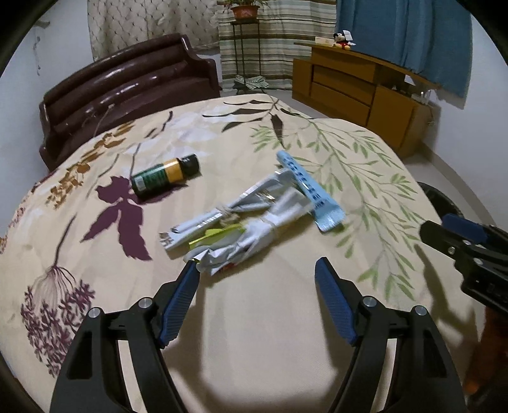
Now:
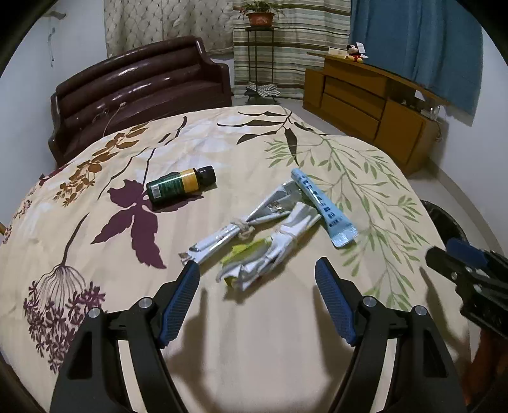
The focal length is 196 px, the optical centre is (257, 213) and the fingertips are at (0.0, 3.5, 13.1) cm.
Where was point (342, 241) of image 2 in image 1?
[327, 224]
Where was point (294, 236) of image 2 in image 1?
[274, 226]
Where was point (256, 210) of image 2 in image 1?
[242, 197]
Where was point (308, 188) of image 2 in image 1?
[293, 170]
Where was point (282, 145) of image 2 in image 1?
[268, 130]
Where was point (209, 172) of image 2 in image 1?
[192, 161]
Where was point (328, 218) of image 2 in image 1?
[313, 200]
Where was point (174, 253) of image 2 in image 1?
[159, 244]
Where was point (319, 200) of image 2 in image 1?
[303, 181]
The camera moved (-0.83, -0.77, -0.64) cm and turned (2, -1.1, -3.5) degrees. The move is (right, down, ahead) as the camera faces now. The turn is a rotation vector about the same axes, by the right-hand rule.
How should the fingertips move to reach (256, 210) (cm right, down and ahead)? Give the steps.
Match in image 1: (242, 197)
Lens distortion: small
With the camera's turn undone = (242, 197) rotated by (-2, 1.1, 3.5) degrees = (247, 203)
Shift in x = 247 − 256 = -9 px, too small to triangulate
Estimated depth ≈ 16.1 cm
Right of the camera = (x − centre x) × depth ÷ focal length = (256 − 257) × 16.1 ÷ 196 = -0.1 cm
Down from the camera = (y − centre y) × depth ÷ focal length = (210 − 213) × 16.1 ÷ 196 = -0.2 cm
From the fingertips = (right, down, depth) − fingertips = (-0.1, -0.2, 16.1) − (0.0, 3.5, 13.1) = (-0.1, -3.7, 3.0) cm
Between the fingers? no
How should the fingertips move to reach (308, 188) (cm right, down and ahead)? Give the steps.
Match in image 1: (293, 170)
Lens distortion: small
With the camera's turn undone = (293, 170) rotated by (-2, 1.1, 3.5) degrees = (299, 179)
Shift in x = 299 − 308 = -9 px, too small to triangulate
Estimated depth ≈ 17.0 cm
Right of the camera ≈ 4.6 cm
Down from the camera ≈ -2.2 cm
From the fingertips = (right, down, depth) − fingertips = (4.6, -2.2, 17.0) − (0.0, 3.5, 13.1) = (4.6, -5.7, 3.9) cm
Between the fingers? no
